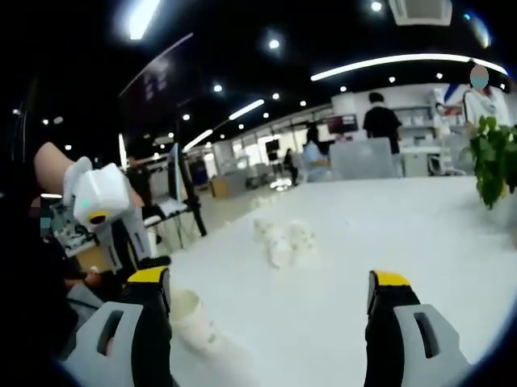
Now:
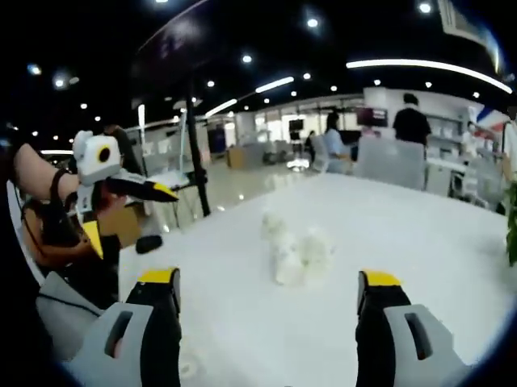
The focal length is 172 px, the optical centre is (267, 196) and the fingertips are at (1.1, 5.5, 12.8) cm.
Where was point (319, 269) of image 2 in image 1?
[307, 252]
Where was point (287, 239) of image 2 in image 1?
[277, 231]
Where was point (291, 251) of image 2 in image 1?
[281, 239]
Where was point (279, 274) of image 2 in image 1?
[274, 258]
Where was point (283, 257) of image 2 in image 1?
[275, 245]
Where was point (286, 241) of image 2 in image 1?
[276, 233]
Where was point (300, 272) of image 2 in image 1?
[290, 255]
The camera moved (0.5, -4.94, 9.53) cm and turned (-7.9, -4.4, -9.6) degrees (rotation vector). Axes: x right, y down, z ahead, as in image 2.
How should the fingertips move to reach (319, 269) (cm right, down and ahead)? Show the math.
Same point in image 1: (307, 252)
Lens distortion: too large to triangulate
Depth ≈ 31.9 cm
Right of the camera ≈ 10.7 cm
Down from the camera ≈ 15.0 cm
From the fingertips = (right, down, depth) − fingertips = (10.7, 15.0, 31.9) − (1.1, 5.5, 12.8) = (9.6, 9.5, 19.1) cm
Is that point where the fingertips would close? no
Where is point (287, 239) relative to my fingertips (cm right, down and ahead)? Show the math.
Same point in image 1: (277, 231)
Lens distortion: small
Corrected for the turn = (277, 231) rotated by (7.9, 4.4, 9.6) degrees = (286, 209)
Parallax in y = 209 − 239 = -30 px
Pixels from centre = 209 − 196 = 13 px
Depth = (focal length × move down − pixels from centre × move ahead) / parallax = (172 × (-4.94) − 13 × 9.53) / (-30) = (-849.68 − 123.89) / (-30) = -973.57 / (-30) = 32.5 cm
Right of the camera ≈ 4.0 cm
Down from the camera ≈ 8.3 cm
From the fingertips = (right, down, depth) − fingertips = (4.0, 8.3, 32.5) − (1.1, 5.5, 12.8) = (2.9, 2.8, 19.7) cm
Is that point where the fingertips would close? no
